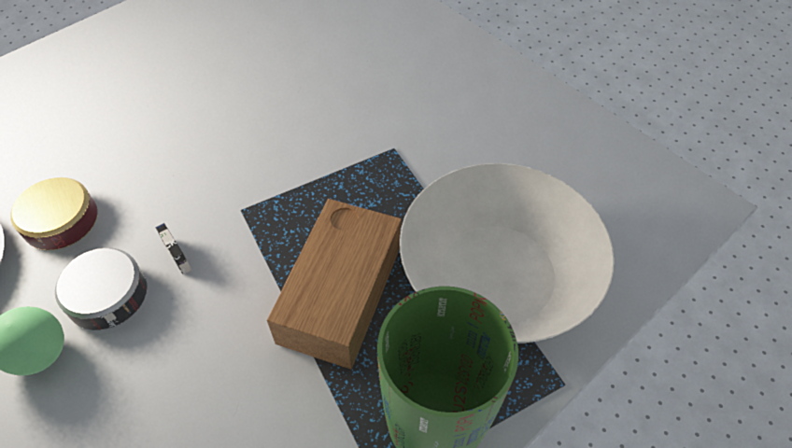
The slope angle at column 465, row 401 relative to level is 0°.
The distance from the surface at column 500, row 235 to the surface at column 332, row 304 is 0.221 m.
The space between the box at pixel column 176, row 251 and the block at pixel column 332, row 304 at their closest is 0.127 m.
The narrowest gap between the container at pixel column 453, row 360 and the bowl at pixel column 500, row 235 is 0.019 m.
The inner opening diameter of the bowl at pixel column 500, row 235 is 0.215 m.
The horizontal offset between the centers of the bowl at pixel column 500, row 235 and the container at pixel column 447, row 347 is 0.177 m.
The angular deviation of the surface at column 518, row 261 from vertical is 90°.
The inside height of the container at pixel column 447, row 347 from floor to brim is 0.159 m.
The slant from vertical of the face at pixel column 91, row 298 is 90°.
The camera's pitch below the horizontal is 55°.
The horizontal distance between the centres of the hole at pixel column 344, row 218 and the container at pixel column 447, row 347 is 0.218 m.
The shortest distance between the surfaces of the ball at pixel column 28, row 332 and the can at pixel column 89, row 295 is 0.009 m.
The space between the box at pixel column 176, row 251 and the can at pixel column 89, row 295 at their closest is 0.034 m.
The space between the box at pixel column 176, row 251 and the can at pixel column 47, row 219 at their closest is 0.088 m.
